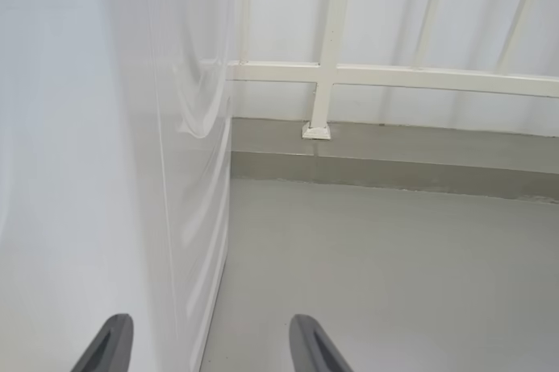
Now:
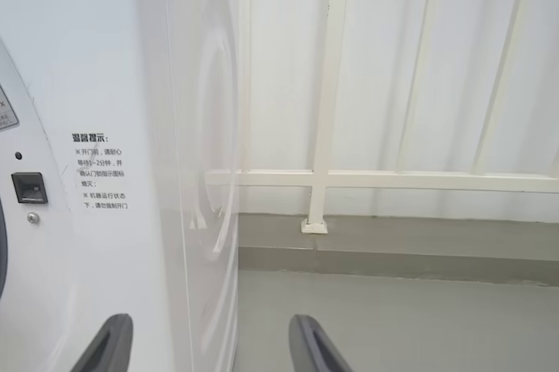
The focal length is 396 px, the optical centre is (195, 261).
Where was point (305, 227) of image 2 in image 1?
[306, 132]
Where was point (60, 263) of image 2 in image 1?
out of view
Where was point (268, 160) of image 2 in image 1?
[269, 51]
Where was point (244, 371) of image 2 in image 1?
[234, 280]
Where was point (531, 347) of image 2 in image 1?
[538, 263]
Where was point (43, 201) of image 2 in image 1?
out of view
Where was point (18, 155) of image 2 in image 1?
out of view
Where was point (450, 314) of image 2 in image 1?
[455, 228]
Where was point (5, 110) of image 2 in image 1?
out of view
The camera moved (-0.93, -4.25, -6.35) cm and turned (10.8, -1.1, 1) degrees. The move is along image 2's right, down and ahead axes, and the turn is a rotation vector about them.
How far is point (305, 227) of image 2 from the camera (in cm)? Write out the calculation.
Same point in image 1: (306, 132)
Lens distortion: small
Without the rotation = (306, 132) rotated by (-10.8, 1.1, -1) degrees = (308, 208)
Parallax in y = 208 - 227 = -19 px
Pixels from centre = 208 - 261 = -53 px
Depth = (focal length · move down - pixels from centre · move ahead) / parallax = (396 · (-4.25) - (-53) · (-6.35)) / (-19) = (-1683 - 336.55) / (-19) = -2019.55 / (-19) = 106.3 cm
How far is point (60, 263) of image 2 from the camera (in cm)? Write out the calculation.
Same point in image 1: out of view, so can't triangulate
Depth by eye ≈ 29.0 cm
